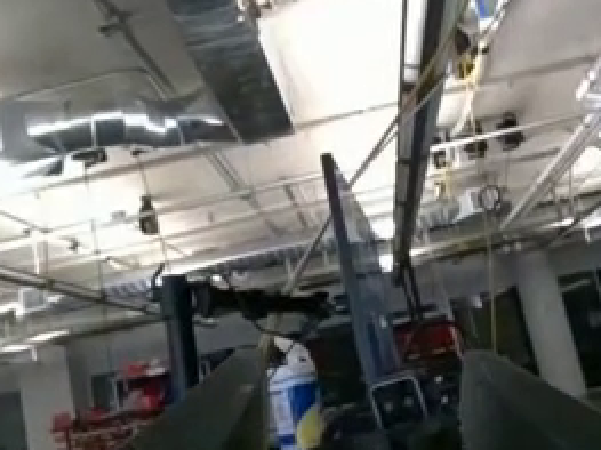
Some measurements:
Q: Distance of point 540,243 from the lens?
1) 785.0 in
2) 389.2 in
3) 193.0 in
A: 3
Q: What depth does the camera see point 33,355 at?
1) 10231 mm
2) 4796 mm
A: 2
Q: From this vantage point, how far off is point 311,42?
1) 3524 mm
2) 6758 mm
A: 1
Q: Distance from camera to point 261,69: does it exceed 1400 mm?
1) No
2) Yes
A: 2
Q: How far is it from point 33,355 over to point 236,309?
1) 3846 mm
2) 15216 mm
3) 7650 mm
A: 1
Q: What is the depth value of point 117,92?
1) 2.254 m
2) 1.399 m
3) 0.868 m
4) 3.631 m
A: 4
